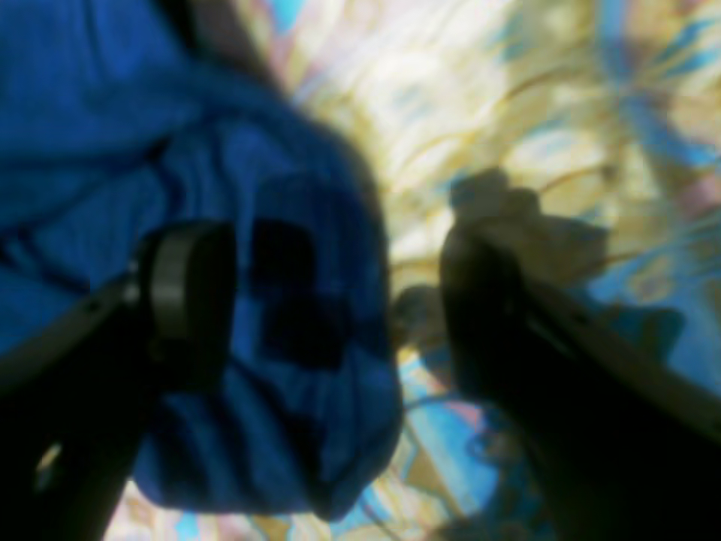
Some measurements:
<question>Please determine how far apart the point at (716, 199) and the point at (259, 316) are. Measure in cm. No need to be exact. Reply in plain English.</question>
<answer>That's roughly 14 cm.</answer>
<question>Please determine how far apart the point at (134, 58) and the point at (335, 188) are. Measure in cm. No need to be exact. Reply in plain English.</question>
<answer>That's roughly 7 cm.</answer>
<question>Please determine how far apart the point at (568, 74) and the point at (104, 48) are. Measure in cm. No need to be exact. Reply in plain English.</question>
<answer>That's roughly 13 cm.</answer>
<question>I'm trying to tell which is farther from the camera, the point at (259, 316) or the point at (568, 74). Reply in plain English.</question>
<answer>The point at (259, 316) is further away.</answer>
<question>Distance of the point at (134, 58) from the lens, in cm? No need to be exact. Reply in plain English.</question>
<answer>It's about 12 cm away.</answer>
<question>How far is the point at (674, 188) from where the picture was taken, in cm? No need to be exact. Reply in plain English.</question>
<answer>Estimated at 12 cm.</answer>
